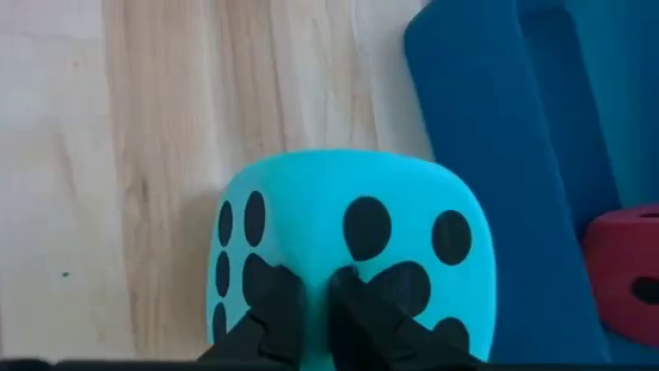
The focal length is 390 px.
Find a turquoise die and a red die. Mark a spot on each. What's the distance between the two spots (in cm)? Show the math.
Turquoise die: at (326, 210), depth ≈ 9.9 cm
Red die: at (620, 240), depth ≈ 23.8 cm
Gap across the image ≈ 20.1 cm
Depth gap = 23.8 − 9.9 = 13.9 cm
Total distance = √(gap across the image² + depth gap²) = √(20.1² + 13.9²) = 24.4 cm
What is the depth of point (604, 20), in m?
0.270
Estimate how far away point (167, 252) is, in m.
0.161
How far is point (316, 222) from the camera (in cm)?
9.8
